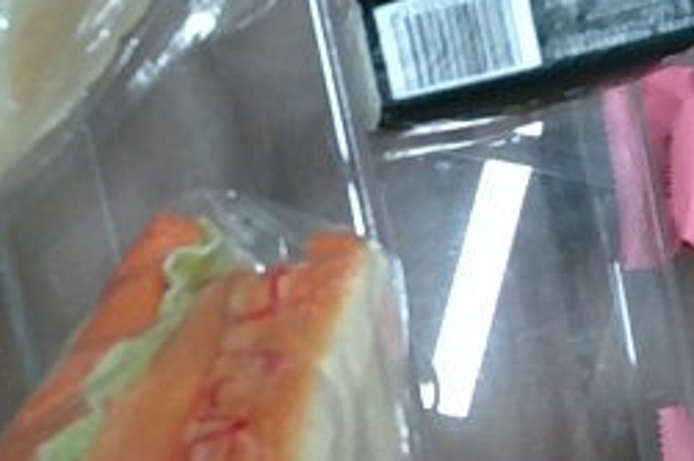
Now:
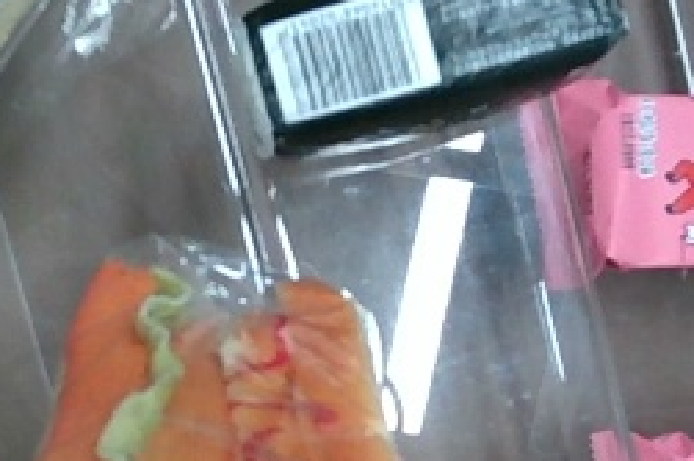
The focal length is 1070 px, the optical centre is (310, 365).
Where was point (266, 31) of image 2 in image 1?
[380, 12]
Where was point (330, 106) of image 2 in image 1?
[436, 84]
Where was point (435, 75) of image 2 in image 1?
[536, 58]
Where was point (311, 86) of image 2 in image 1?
[419, 65]
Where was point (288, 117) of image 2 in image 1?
[397, 93]
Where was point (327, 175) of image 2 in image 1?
[420, 150]
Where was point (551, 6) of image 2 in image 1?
out of view
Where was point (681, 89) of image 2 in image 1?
out of view
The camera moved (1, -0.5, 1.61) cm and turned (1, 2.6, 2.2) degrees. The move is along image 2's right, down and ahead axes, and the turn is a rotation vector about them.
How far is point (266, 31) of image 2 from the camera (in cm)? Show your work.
Match in image 1: (380, 12)
Lens distortion: small
Corrected for the turn = (380, 12) rotated by (-1, -2.6, -2.2) degrees = (318, 32)
Parallax in x = 318 − 266 = 52 px
Pixels from centre = 318 − 310 = 8 px
Depth = (focal length × move right − pixels from centre × move ahead) / parallax = (1070 × 1 − 8 × 1.61) / 52 = (1070 − 12.88) / 52 = 1057.12 / 52 = 20.3 cm
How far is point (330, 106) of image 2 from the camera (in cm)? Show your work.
Match in image 1: (436, 84)
Lens distortion: small
Corrected for the turn = (436, 84) rotated by (-1, -2.6, -2.2) degrees = (376, 101)
Parallax in x = 376 − 330 = 46 px
Pixels from centre = 376 − 310 = 66 px
Depth = (focal length × move right − pixels from centre × move ahead) / parallax = (1070 × 1 − 66 × 1.61) / 46 = (1070 − 106.26) / 46 = 963.74 / 46 = 21.0 cm
